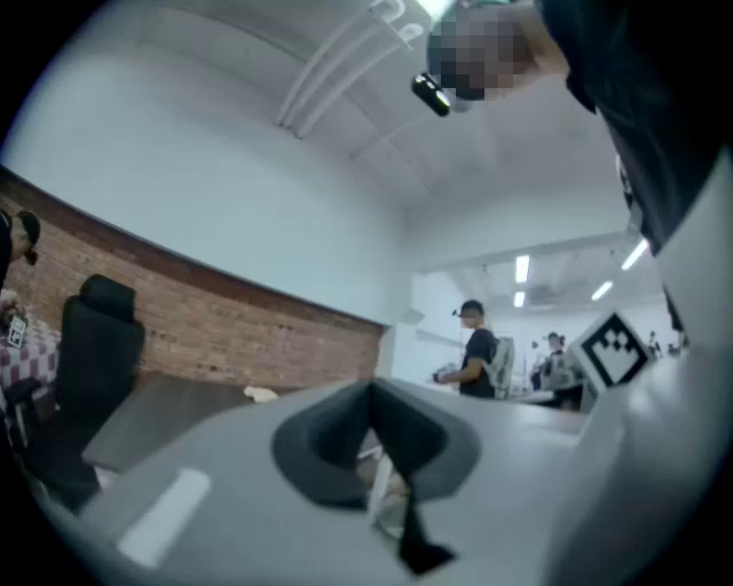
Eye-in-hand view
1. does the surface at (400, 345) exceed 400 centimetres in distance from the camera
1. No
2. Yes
1.
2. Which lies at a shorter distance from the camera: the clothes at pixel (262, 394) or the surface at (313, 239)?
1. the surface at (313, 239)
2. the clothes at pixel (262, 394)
2.
